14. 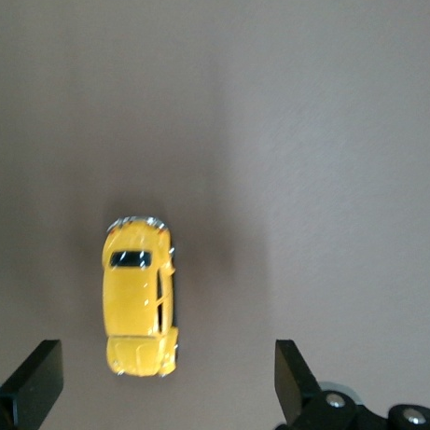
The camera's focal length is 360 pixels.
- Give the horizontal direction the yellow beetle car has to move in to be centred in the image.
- right
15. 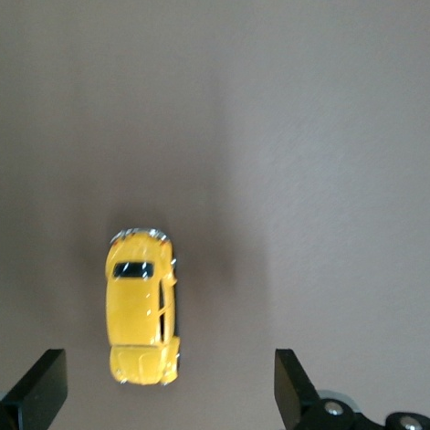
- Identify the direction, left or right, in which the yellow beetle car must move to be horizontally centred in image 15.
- right
